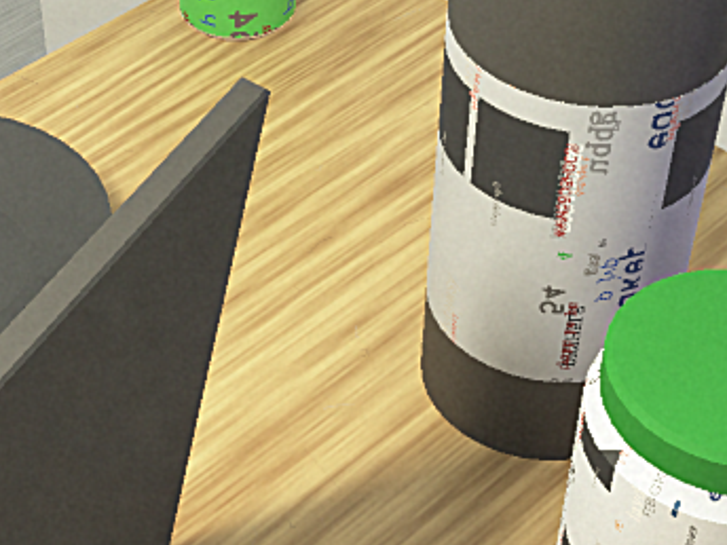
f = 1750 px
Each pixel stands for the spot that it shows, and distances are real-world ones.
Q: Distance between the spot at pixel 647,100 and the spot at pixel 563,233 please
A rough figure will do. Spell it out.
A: two inches
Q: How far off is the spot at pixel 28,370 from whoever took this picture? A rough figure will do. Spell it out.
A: fourteen inches
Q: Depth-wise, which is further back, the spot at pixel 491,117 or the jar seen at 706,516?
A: the spot at pixel 491,117
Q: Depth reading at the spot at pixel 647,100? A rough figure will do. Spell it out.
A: twenty inches
